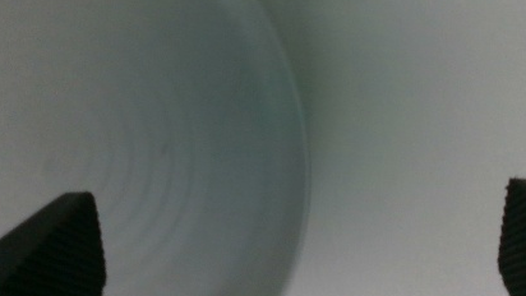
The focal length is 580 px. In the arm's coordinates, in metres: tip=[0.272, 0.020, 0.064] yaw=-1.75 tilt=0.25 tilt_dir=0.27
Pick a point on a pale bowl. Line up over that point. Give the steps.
Pale bowl: pixel (67, 121)
Going straight down, the gripper lands at: (323, 173)
Error right in the image ≈ -0.087 m
Error up in the image ≈ 0.015 m
Image right, in the arm's axes = (cos(yaw), sin(yaw)) = (cos(-1.75), sin(-1.75)) = (-0.178, -0.984)
Image up, in the arm's axes = (-sin(yaw), cos(yaw)) = (0.984, -0.178)
Move = error right × image right + error up × image up = -0.087 × (-0.178, -0.984) + 0.015 × (0.984, -0.178) = (0.030, 0.083) m
Target = tip + move = (0.272, 0.020) + (0.030, 0.083) = (0.302, 0.103) m
Distance to move = √(0.030² + 0.083²) = 0.088 m
Lined up before moving (within 0.02 m)? 0.088 ≥ 0.02, so no
